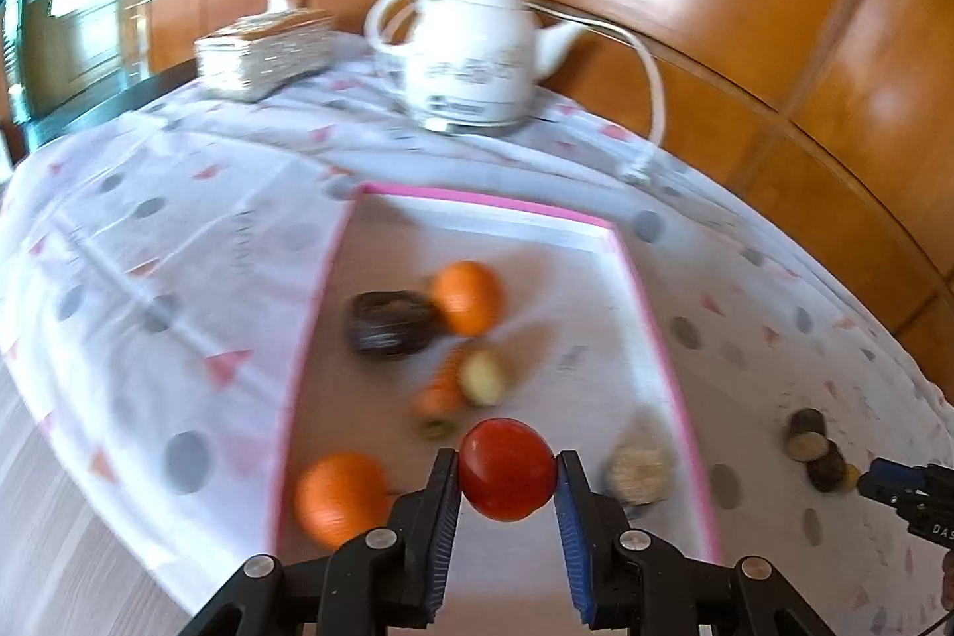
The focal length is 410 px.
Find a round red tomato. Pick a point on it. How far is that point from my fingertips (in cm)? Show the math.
Where the fingertips would meet: pixel (504, 460), depth ~ 13.1 cm
Round red tomato: pixel (506, 465), depth ~ 10.4 cm
Ahead = object depth - fingertip depth = 10.4 - 13.1 = -2.7 cm
Right of the fingertips ~ 0.1 cm
Down from the fingertips ~ -0.6 cm
Total distance = sqrt(ahead**2 + right**2 + down**2) = sqrt((-2.7)**2 + 0.1**2 + (-0.6)**2) = 2.8 cm
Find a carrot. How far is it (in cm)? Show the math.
Location: (436, 405)
Edges: (419, 390), (462, 391)
Size in pixels = sqrt((462 - 419)**2 + (391 - 390)**2) = 43 px
Physical size ~ 1.9 cm
Depth = focal length * physical size / size in pixels = 410 * 1.9 / 43 = 18.1 cm
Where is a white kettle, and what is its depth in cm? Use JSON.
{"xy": [477, 52], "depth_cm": 31.5}
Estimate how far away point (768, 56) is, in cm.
30.6
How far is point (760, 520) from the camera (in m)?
0.21
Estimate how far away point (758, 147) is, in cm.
39.6
